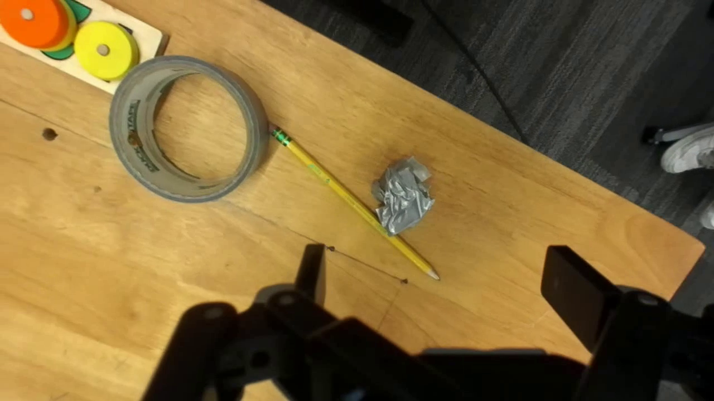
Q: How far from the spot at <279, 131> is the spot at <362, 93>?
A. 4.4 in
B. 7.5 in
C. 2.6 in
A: C
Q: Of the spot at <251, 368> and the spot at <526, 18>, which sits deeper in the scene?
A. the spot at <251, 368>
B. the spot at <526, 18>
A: B
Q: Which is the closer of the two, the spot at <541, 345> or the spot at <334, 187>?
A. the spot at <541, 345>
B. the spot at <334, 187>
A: B
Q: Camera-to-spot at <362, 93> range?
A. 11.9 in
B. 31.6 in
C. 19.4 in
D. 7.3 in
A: A
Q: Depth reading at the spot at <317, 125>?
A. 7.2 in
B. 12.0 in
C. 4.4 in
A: B
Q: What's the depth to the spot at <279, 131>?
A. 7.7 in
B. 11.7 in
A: B
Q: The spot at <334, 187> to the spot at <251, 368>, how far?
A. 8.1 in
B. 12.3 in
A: A
